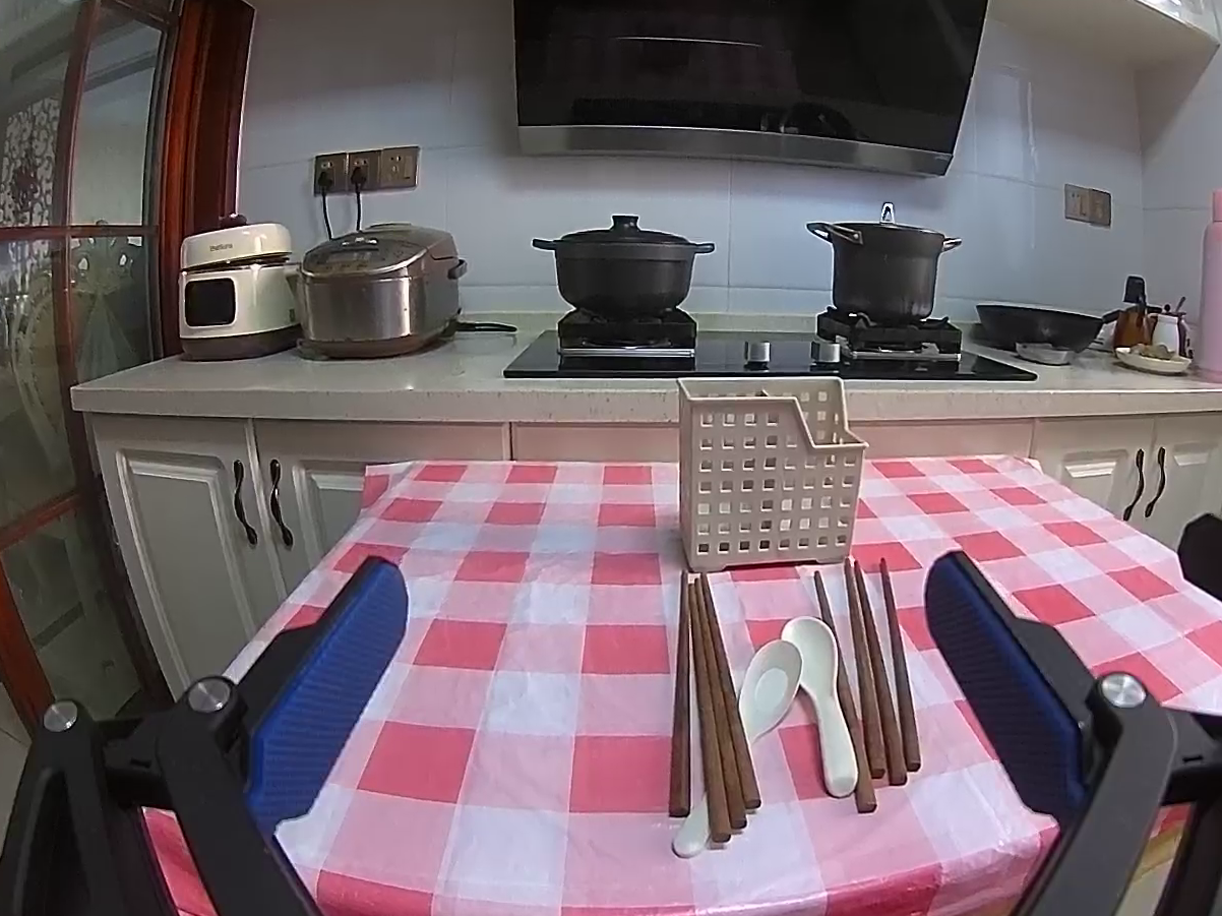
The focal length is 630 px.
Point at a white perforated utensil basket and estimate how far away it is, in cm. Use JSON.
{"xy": [769, 447], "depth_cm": 48.4}
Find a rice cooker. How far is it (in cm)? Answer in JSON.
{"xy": [238, 306], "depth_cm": 90.2}
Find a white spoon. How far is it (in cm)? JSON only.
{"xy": [819, 655], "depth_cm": 36.3}
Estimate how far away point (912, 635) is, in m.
0.399
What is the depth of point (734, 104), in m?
1.122
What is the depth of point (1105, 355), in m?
1.169
